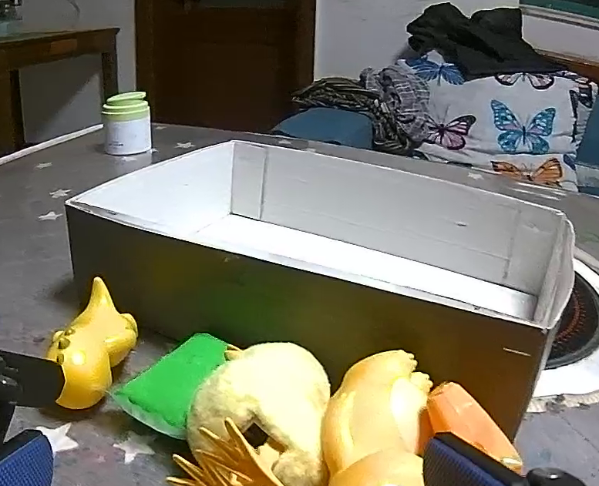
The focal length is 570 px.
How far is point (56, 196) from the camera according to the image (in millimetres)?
558

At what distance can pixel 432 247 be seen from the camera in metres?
0.431

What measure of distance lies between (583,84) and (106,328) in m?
1.808

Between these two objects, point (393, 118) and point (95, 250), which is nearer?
point (95, 250)

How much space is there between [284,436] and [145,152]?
0.588m

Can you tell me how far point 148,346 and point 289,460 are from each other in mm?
149

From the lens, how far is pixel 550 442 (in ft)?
0.855

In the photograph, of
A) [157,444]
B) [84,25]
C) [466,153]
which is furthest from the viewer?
[84,25]

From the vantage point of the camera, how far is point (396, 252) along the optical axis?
446 millimetres

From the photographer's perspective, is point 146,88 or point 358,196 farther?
point 146,88

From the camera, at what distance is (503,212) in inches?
15.69

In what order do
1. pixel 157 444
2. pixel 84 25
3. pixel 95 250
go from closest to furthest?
pixel 157 444
pixel 95 250
pixel 84 25

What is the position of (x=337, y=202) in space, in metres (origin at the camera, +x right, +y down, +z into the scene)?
(0.030, -0.032, 0.458)

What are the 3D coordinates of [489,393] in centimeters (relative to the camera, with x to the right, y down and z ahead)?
(8.7, 6.5, 24.3)

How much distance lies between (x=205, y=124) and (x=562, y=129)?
65.92 inches

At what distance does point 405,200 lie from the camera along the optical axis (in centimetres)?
43.2

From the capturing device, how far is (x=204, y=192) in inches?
18.27

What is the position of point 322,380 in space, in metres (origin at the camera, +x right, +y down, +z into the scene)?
(0.010, 0.057, 0.237)

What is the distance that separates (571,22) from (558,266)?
2425mm

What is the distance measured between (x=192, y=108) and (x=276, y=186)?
2379mm

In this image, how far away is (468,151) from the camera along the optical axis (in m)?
1.698

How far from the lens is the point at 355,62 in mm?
2194

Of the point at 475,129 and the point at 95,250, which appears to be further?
the point at 475,129
